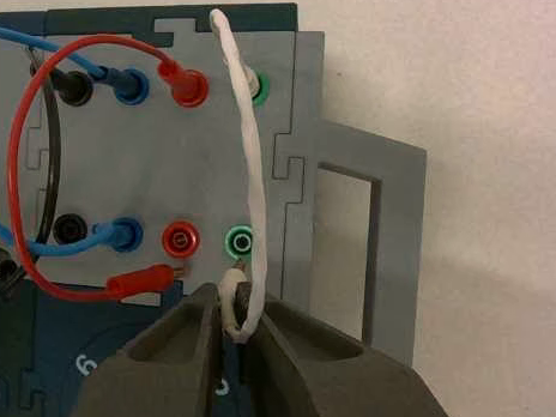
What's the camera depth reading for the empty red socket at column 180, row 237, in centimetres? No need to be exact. The estimated depth of the empty red socket at column 180, row 237 from the camera is 19cm.
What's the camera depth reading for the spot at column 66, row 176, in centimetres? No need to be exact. The depth of the spot at column 66, row 176 is 19cm.
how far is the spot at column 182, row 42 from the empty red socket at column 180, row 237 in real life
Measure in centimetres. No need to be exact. The vector from the empty red socket at column 180, row 237 to the spot at column 182, row 42 has a length of 7cm.
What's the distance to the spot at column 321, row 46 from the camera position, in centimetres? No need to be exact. The range from the camera to the spot at column 321, row 46 is 19cm.
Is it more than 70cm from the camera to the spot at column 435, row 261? no
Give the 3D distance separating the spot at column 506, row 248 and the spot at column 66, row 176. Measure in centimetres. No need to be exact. The spot at column 506, row 248 and the spot at column 66, row 176 sit about 21cm from each other.
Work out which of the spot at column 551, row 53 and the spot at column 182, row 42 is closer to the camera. Of the spot at column 551, row 53 and the spot at column 182, row 42, nearest the camera position is the spot at column 182, row 42.
